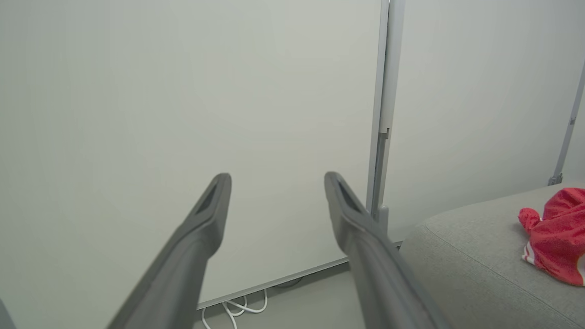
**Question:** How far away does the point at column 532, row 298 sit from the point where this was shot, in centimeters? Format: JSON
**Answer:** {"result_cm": 35.6}

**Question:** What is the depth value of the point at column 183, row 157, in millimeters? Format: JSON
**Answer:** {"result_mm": 558}

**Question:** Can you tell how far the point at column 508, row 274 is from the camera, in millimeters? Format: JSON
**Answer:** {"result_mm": 397}

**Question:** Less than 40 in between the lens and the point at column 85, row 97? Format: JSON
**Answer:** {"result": true}

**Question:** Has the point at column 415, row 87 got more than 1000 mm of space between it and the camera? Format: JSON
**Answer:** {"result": false}

